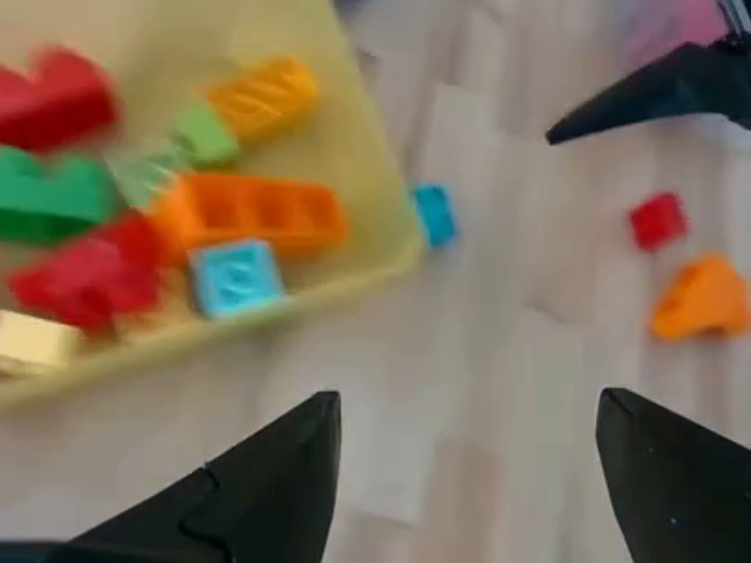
- the little red block at (36,112) ahead of fingertips along the gripper's pointing direction: 20.9 cm
- closest to claw, the yellow bin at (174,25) or the small blue block at (235,271): The small blue block
- the little red block at (36,112) left or right of hand: Left
- the little red block at (36,112) up/down offset (gripper frame): Up 4.5 cm
